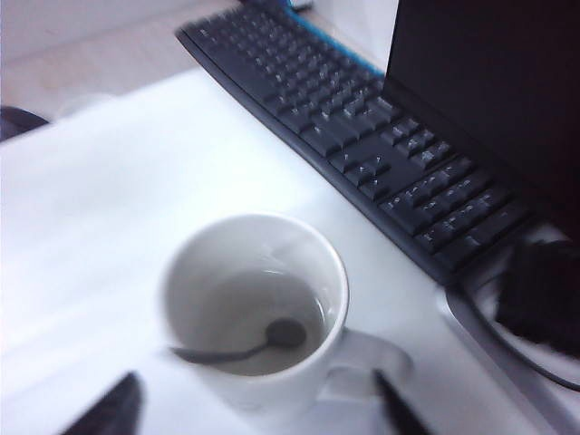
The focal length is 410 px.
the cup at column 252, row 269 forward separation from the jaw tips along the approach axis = 11.2 centimeters
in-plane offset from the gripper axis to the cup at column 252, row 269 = 1.6 centimeters left, then 5.9 centimeters down
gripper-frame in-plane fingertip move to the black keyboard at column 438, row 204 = 11.5 centimeters right, then 7.8 centimeters down
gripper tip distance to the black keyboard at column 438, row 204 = 25.8 centimeters
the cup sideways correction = 1.6 centimeters left
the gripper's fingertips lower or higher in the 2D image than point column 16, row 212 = lower
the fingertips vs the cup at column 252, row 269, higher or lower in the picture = lower
